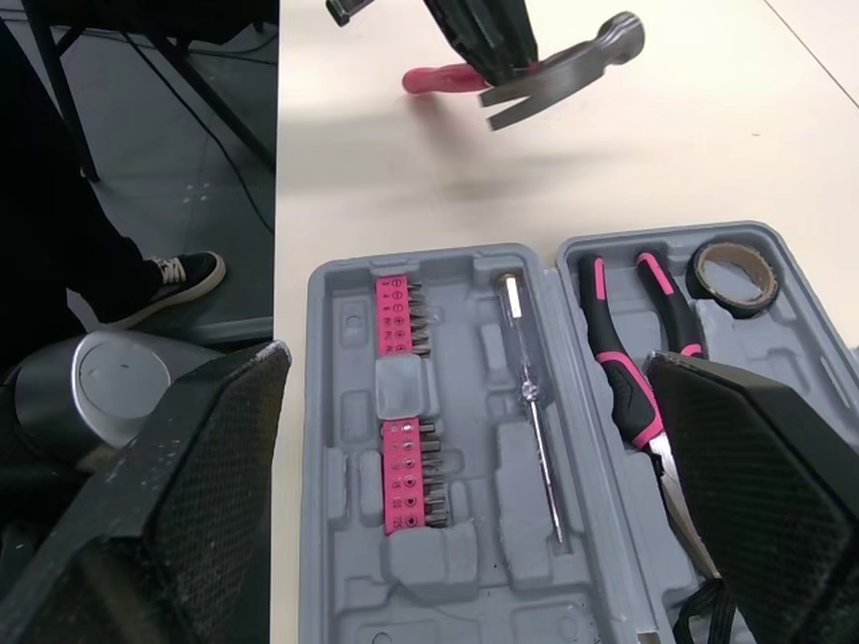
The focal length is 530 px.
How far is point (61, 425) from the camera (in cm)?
30.1
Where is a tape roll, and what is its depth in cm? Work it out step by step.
Location: (741, 255)
Edge pixels: (693, 258), (775, 297)
Size in pixels = sqrt((775 - 693)^2 + (297 - 258)^2) = 91 px
Physical size: about 4.3 cm
Distance from the camera = focal length * physical size / size in pixels = 530 * 4.3 / 91 = 25.0 cm
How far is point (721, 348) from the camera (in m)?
0.243
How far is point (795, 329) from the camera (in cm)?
25.1
